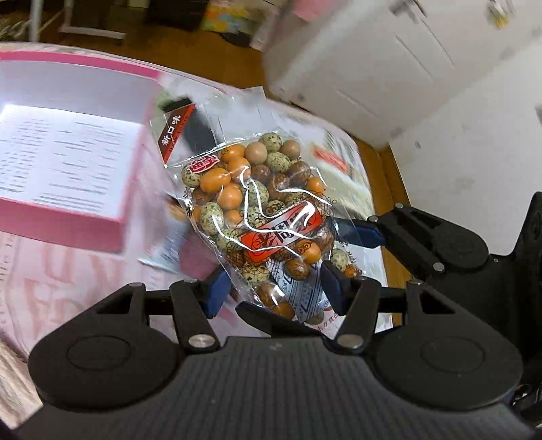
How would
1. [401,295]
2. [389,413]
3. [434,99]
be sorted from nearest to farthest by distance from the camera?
[389,413] < [401,295] < [434,99]

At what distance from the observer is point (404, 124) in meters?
1.608

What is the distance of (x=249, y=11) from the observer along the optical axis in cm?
133.4

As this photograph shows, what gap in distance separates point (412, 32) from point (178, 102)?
4.254 feet

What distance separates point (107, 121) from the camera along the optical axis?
1.035ft

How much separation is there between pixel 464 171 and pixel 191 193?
167.8 centimetres

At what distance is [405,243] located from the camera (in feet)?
0.529

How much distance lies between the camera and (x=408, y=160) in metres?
1.647

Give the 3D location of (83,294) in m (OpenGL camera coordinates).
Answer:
(-0.218, -0.096, -0.219)

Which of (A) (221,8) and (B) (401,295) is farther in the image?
(A) (221,8)

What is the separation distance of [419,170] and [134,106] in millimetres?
1755

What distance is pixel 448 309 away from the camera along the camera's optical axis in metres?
0.066

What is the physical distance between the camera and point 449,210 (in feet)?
4.365

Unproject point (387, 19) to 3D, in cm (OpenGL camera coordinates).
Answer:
(56.7, 95.3, -90.0)

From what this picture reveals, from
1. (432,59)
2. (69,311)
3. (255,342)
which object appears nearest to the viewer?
(255,342)

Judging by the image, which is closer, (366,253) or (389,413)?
(389,413)

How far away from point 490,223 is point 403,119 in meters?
0.941

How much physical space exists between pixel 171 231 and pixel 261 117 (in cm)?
31.2

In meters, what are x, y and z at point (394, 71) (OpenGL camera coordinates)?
(0.705, 0.814, -1.204)

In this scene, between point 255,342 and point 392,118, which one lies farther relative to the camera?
point 392,118

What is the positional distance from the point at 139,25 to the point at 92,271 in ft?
4.884

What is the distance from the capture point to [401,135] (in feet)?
5.588

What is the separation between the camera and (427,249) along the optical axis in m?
0.160
